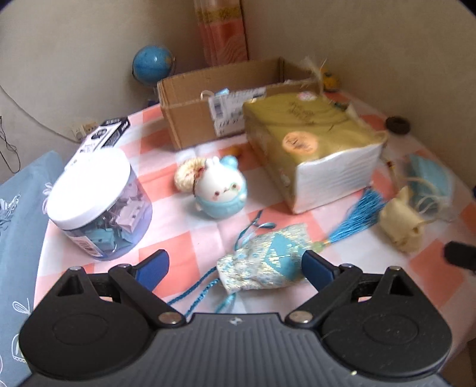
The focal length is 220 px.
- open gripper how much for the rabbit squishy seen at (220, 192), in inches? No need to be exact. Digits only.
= 2
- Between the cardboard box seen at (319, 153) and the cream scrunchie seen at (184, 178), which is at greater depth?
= cream scrunchie
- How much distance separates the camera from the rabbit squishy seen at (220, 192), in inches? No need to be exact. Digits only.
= 7
